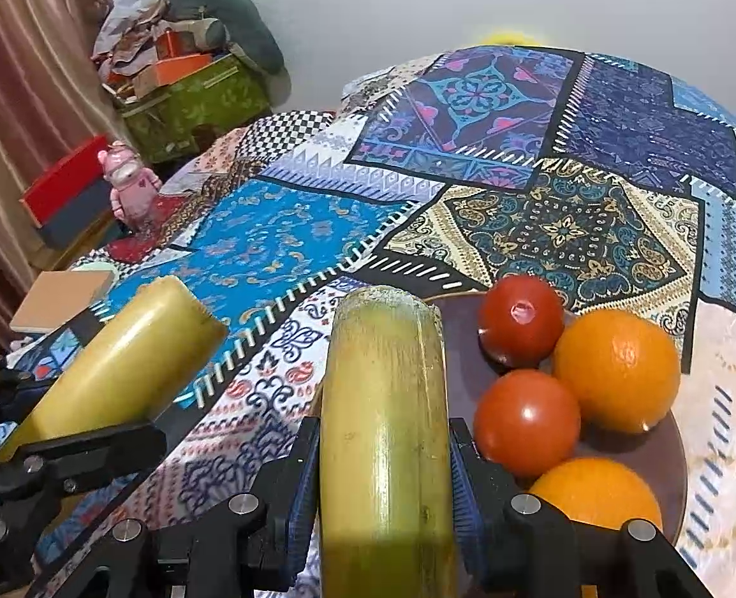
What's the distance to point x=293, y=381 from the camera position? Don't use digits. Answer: Twenty-one centimetres
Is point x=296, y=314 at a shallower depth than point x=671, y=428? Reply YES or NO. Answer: NO
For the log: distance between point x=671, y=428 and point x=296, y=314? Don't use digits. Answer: Twenty-three centimetres
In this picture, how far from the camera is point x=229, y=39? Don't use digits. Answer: One hundred nineteen centimetres
